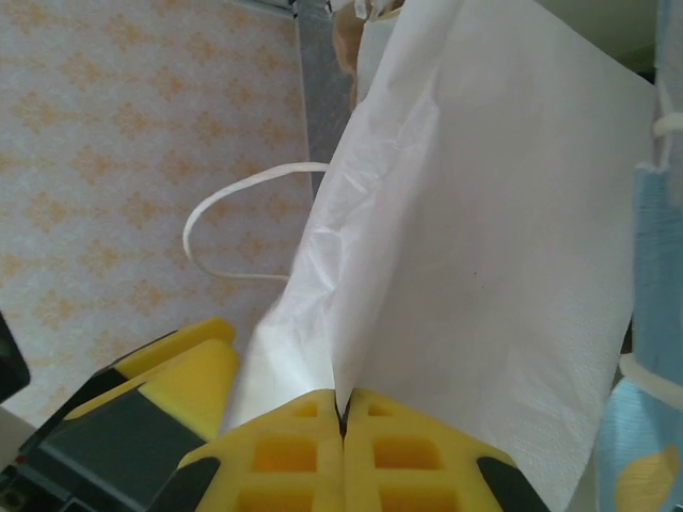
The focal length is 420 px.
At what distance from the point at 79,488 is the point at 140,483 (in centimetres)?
2.1

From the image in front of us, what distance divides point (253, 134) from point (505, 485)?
795 mm

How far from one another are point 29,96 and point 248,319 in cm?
47.5

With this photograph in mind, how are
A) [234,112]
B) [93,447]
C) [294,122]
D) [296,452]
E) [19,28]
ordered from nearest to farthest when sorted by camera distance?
1. [296,452]
2. [93,447]
3. [19,28]
4. [234,112]
5. [294,122]

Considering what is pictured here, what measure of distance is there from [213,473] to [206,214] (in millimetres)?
714

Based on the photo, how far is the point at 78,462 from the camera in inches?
5.65

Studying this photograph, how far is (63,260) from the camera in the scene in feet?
1.996

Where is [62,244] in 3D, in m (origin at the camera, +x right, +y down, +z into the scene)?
(-0.417, -0.011, 0.608)

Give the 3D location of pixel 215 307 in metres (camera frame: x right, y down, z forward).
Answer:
(-0.231, 0.097, 0.735)

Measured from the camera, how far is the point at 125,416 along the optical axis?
5.84 inches

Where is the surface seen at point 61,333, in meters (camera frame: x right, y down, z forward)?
(-0.416, 0.118, 0.605)

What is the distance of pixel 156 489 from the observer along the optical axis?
0.490ft

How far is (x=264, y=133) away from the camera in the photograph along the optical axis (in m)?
0.797

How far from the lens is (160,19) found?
2.275 feet

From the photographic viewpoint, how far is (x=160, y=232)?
0.686 m

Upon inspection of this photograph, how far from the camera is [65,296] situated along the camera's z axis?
60.8 centimetres

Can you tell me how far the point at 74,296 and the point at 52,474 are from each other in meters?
0.556

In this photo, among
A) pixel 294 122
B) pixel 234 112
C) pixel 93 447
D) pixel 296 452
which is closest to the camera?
pixel 296 452

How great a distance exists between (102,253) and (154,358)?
0.498 meters

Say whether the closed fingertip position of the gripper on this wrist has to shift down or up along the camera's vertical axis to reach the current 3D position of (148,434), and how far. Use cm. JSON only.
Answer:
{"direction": "down", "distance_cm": 3.1}

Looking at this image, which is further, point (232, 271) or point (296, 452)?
point (232, 271)

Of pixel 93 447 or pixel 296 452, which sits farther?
pixel 93 447

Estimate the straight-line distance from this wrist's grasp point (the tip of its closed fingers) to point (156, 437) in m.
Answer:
0.095

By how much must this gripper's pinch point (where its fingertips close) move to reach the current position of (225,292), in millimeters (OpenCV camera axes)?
(-216, 37, 654)

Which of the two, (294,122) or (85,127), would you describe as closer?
(85,127)

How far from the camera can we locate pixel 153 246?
0.679 m

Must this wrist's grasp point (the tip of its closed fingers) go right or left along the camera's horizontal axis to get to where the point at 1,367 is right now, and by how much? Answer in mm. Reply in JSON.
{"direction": "left", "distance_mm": 153}
